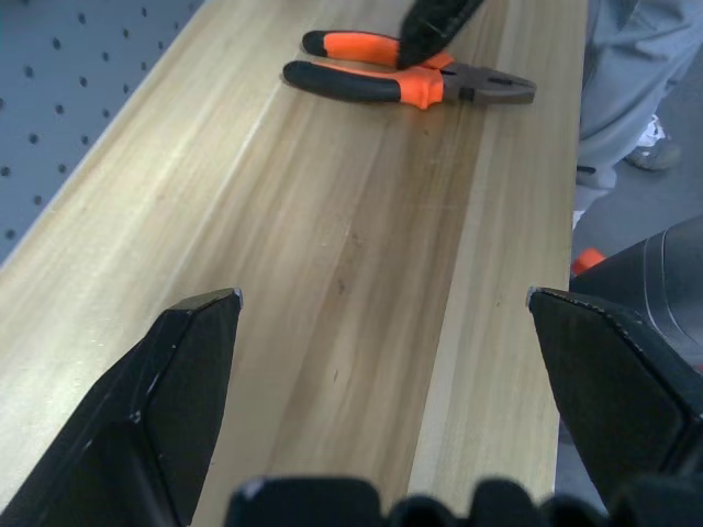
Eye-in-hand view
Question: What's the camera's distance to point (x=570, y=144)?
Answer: 24.6 cm.

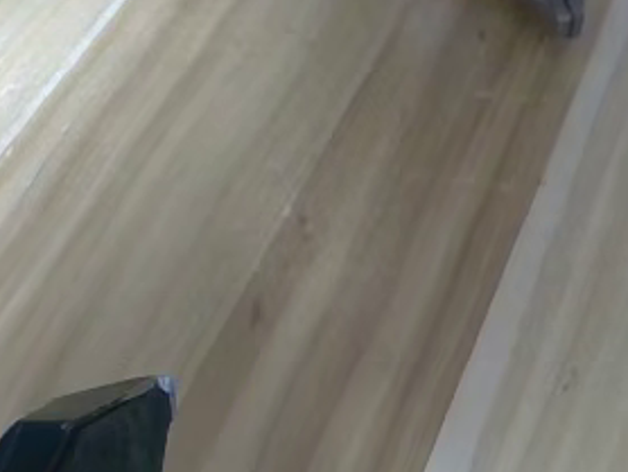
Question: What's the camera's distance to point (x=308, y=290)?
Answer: 21.7 cm.

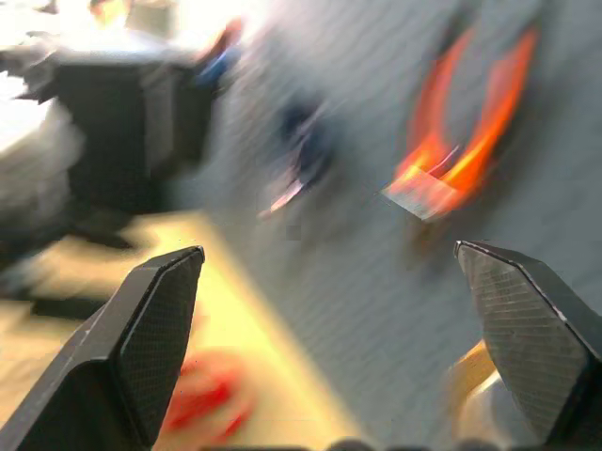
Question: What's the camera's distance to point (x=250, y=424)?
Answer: 32.7 cm.

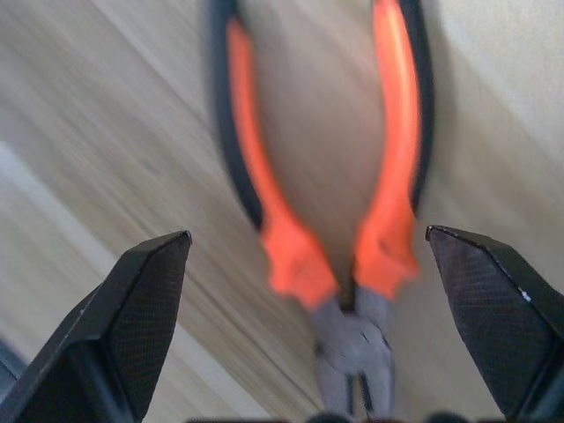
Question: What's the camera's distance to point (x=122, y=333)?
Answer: 6.3 cm.

